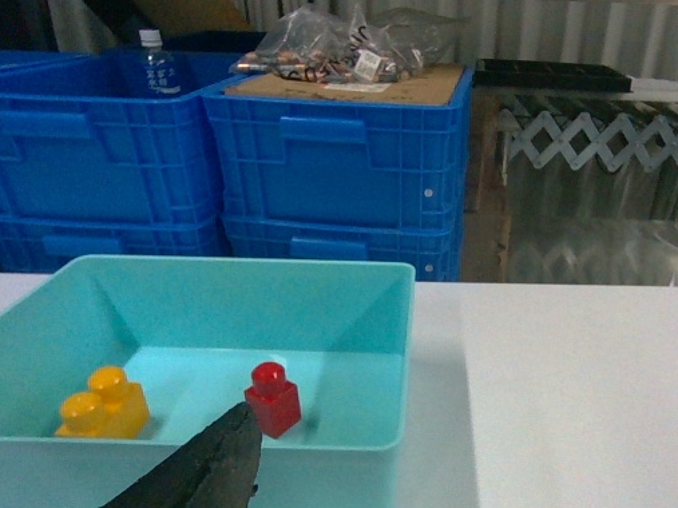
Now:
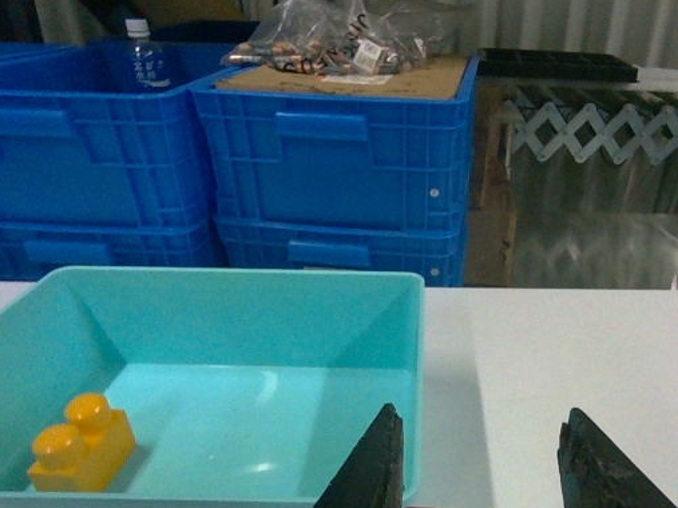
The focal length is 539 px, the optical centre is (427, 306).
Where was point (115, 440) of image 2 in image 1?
[132, 409]
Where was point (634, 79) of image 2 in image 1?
[628, 89]
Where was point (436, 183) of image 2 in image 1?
[430, 184]
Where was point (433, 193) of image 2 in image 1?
[428, 193]
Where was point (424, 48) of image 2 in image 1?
[422, 58]
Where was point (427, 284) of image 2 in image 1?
[419, 276]
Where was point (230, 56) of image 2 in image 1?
[238, 65]
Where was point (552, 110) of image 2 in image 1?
[548, 118]
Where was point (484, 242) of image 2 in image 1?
[480, 244]
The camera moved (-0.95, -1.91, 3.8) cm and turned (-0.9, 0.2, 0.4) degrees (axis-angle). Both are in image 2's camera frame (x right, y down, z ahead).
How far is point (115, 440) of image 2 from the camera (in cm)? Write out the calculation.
Same point in image 1: (132, 409)
Lens distortion: small
Corrected for the turn = (132, 409) rotated by (0.9, -0.2, -0.4) degrees = (131, 402)
Disparity in y = 402 − 440 = -38 px
Pixels from centre = 402 − 306 = 96 px
Depth = (focal length × move down − pixels from centre × move ahead) / disparity = (539 × (-1.91) − 96 × 3.8) / (-38) = (-1029.49 − 364.8) / (-38) = -1394.29 / (-38) = 36.7 cm
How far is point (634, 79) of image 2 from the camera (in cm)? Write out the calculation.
Same point in image 1: (628, 89)
Lens distortion: small
Corrected for the turn = (628, 89) rotated by (0.9, -0.2, -0.4) degrees = (626, 78)
Disparity in x = 626 − 634 = -8 px, too small to triangulate
Estimated depth ≈ 151.6 cm
